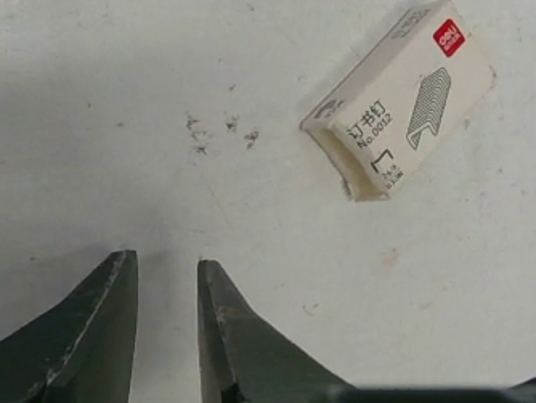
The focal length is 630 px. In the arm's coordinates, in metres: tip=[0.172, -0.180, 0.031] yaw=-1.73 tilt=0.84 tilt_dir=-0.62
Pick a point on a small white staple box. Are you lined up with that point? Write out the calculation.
Small white staple box: pixel (411, 90)
Where the gripper would land, going straight down: (136, 253)
Error right in the image: about 0.074 m
Error up in the image: about 0.043 m
Image right, in the arm's axes = (cos(yaw), sin(yaw)) = (cos(-1.73), sin(-1.73)) = (-0.159, -0.987)
Image up, in the arm's axes = (-sin(yaw), cos(yaw)) = (0.987, -0.159)
Move = error right * image right + error up * image up = 0.074 * (-0.159, -0.987) + 0.043 * (0.987, -0.159) = (0.031, -0.080) m
New position = tip + move = (0.172, -0.180) + (0.031, -0.080) = (0.203, -0.260) m
Distance to move = sqrt(0.031^2 + (-0.080)^2) = 0.086 m
Lined up (within 0.02 m)? 0.086 >= 0.02, so no
